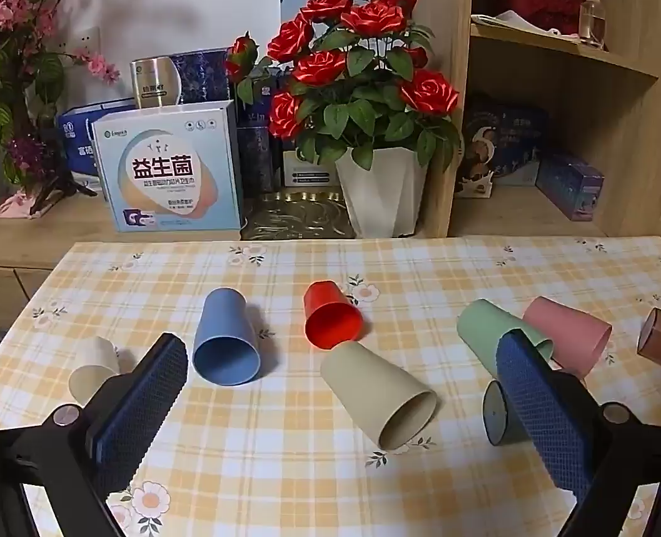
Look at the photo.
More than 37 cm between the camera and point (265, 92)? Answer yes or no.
Yes.
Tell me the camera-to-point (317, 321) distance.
46 cm.
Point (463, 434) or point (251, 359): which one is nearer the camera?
Point (463, 434).
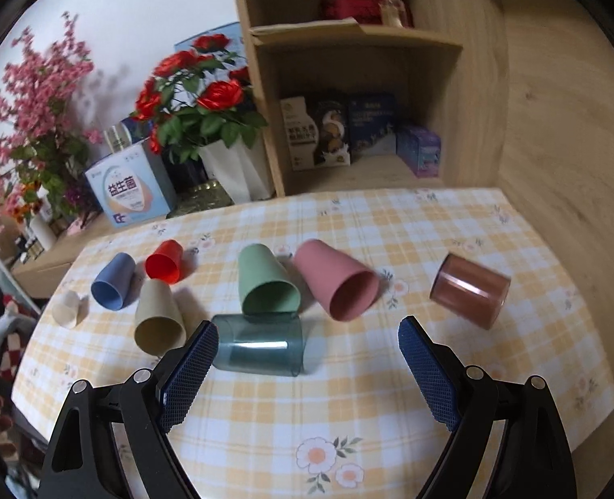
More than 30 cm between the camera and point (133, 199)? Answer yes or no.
Yes.
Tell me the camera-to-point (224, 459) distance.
18 cm.
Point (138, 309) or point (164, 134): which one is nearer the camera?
Point (138, 309).
